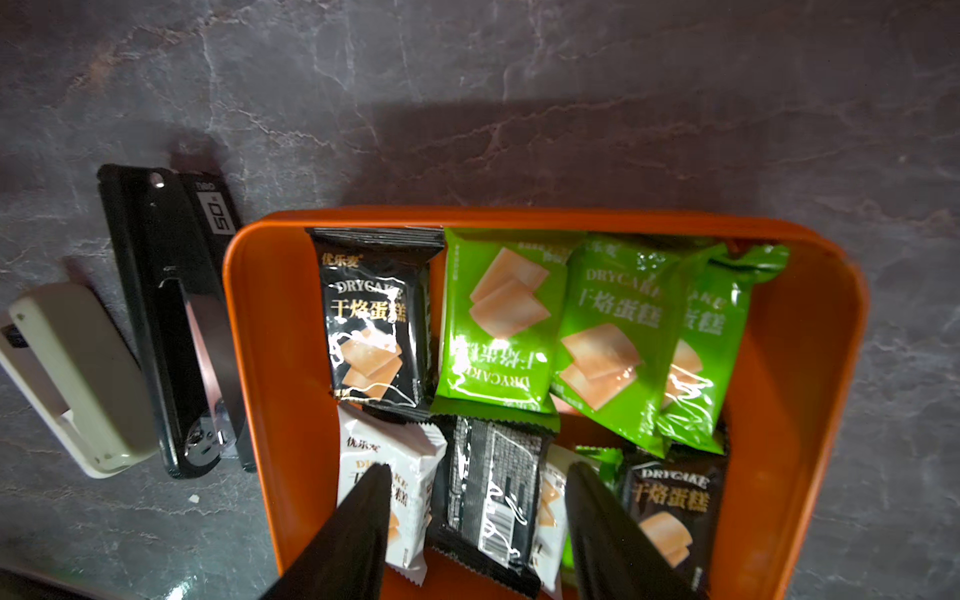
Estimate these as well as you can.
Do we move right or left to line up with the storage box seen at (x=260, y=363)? Left.
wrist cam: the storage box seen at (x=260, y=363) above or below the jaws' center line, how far 1.0 centimeters up relative to the gripper axis.
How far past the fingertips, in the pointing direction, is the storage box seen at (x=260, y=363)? Approx. 3.8 centimeters.
